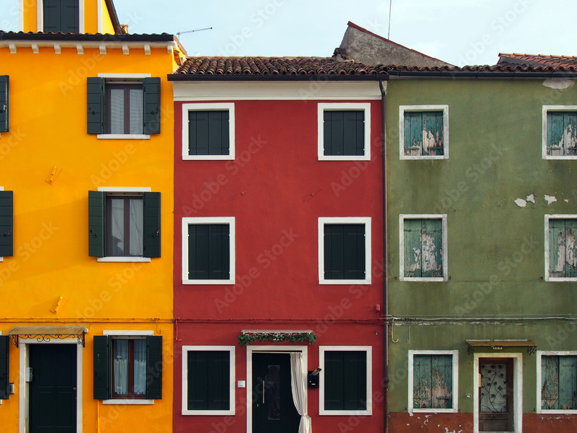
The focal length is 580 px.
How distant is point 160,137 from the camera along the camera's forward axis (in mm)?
13993

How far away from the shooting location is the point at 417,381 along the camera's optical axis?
1396 cm

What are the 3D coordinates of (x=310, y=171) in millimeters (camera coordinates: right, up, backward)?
(544, 1081, -14096)

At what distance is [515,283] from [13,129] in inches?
494

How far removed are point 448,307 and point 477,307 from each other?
2.27 ft

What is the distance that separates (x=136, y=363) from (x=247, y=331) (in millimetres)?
2755

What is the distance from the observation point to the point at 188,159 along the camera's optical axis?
45.9ft

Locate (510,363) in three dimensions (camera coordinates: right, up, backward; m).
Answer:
(5.38, -3.57, -14.24)

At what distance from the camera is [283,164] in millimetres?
14093

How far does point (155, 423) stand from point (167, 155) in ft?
20.7

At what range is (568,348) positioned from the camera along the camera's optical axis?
1394 centimetres

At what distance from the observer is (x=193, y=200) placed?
1402 centimetres

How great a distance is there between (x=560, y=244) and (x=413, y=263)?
358 centimetres

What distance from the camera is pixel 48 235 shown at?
1386 cm

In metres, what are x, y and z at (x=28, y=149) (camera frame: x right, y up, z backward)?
(-6.21, 1.60, -13.91)

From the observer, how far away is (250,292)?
13989 millimetres

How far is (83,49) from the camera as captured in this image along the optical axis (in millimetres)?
13919

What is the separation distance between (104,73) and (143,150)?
81.9 inches
